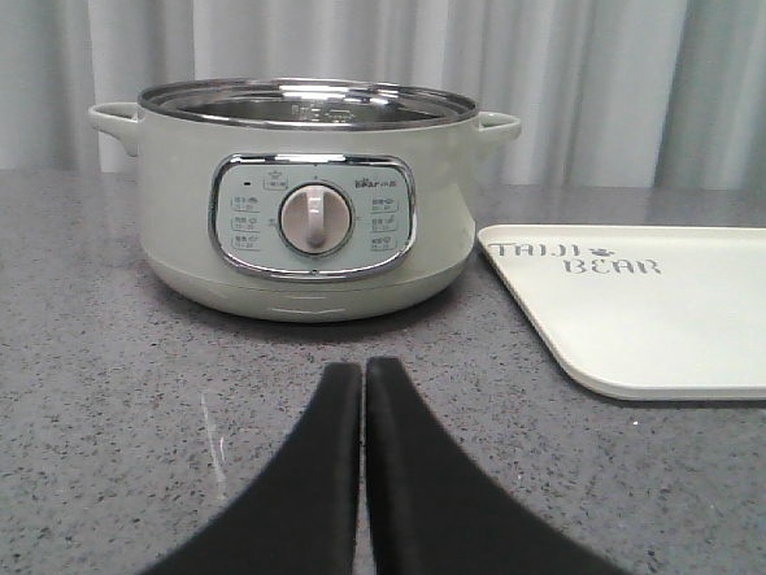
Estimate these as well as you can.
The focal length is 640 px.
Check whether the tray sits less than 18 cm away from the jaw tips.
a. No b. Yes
a
